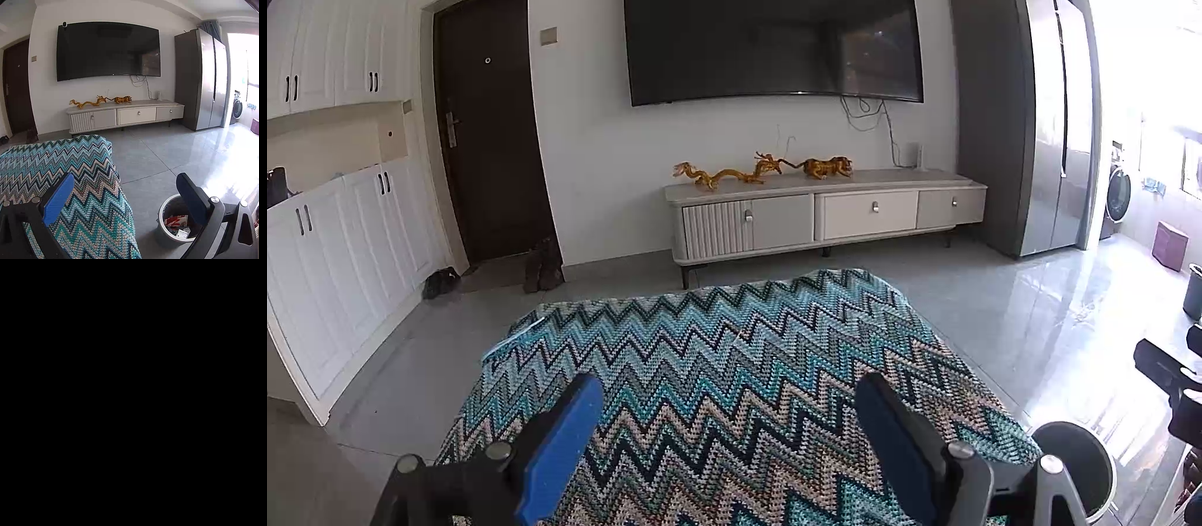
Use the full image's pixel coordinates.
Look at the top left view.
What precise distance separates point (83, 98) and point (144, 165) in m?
1.221

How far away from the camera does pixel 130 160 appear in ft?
3.830

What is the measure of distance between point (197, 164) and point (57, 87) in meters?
1.966

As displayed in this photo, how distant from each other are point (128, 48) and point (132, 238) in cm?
197.5

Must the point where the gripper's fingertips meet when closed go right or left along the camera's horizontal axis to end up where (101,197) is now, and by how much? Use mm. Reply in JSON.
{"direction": "left", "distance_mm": 65}

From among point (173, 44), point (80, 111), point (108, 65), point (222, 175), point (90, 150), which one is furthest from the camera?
point (173, 44)

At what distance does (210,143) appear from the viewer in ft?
4.858

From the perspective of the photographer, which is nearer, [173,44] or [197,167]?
[197,167]

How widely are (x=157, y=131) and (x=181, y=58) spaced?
1.397 meters

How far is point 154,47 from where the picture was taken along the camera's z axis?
164.3 cm

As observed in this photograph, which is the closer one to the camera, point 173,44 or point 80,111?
point 80,111

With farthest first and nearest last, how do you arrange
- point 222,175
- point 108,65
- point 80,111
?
point 108,65
point 80,111
point 222,175

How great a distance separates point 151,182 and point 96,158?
0.644 meters

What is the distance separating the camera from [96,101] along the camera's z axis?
1700 millimetres

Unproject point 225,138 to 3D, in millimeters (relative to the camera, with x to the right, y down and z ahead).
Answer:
(1658, 120, 1636)

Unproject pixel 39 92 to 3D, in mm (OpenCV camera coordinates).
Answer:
(-1267, -562, 1351)

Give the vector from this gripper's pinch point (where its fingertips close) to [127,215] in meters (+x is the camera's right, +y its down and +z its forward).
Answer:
(0.001, 0.145, 0.099)

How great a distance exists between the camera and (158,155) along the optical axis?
125.0 cm

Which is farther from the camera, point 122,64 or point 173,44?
point 173,44

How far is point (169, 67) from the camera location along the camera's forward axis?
6.349 ft

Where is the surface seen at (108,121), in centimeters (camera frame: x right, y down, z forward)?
(-26.9, -10.4, 159.5)

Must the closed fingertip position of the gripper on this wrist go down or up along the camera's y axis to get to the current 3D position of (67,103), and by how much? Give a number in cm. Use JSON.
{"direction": "up", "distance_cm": 42.8}

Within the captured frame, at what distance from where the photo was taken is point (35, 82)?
1280mm

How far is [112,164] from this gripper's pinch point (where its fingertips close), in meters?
0.303

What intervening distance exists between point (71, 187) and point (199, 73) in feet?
6.650

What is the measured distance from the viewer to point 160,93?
2015mm

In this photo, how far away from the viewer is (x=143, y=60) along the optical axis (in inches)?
66.60
